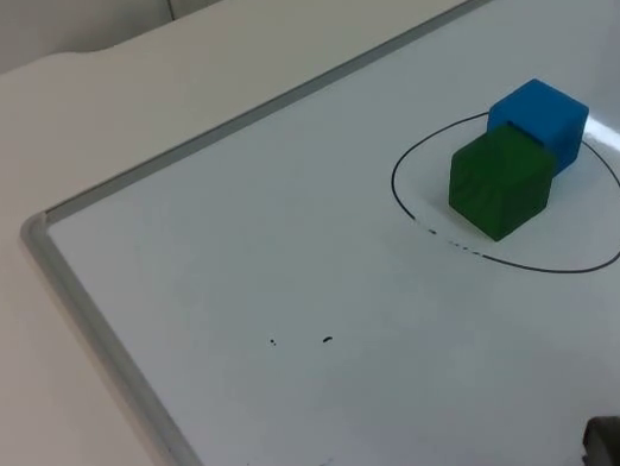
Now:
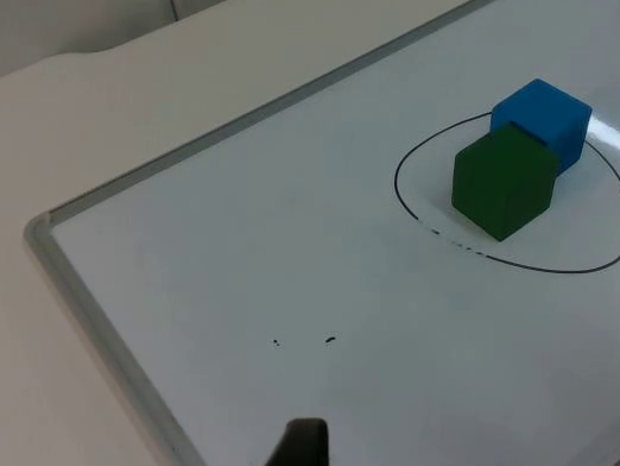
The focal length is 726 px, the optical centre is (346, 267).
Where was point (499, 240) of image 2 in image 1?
[496, 240]
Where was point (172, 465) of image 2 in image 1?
[169, 464]
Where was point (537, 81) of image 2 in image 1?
[534, 81]
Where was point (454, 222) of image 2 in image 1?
[451, 222]
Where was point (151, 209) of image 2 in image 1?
[148, 209]
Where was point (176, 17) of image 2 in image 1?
[173, 16]
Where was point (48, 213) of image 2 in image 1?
[44, 213]
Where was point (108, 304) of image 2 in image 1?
[105, 304]
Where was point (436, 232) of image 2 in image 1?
[433, 232]
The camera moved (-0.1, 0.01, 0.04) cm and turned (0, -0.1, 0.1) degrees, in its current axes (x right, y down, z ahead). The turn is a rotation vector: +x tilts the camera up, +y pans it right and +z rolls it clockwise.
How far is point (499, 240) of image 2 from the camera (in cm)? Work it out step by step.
Same point in image 1: (496, 240)
Lens distortion: small
Corrected for the turn = (496, 240) rotated by (0, 0.1, -0.1) degrees = (497, 240)
Parallax in x = 497 − 499 = -2 px, too small to triangulate
Depth by eye ≈ 50.2 cm
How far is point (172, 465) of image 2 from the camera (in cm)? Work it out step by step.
Same point in image 1: (169, 464)
Lens distortion: small
Corrected for the turn = (169, 464) rotated by (0, 0.1, -0.1) degrees = (171, 464)
Parallax in x = 171 − 172 = -1 px, too small to triangulate
Depth by eye ≈ 41.5 cm
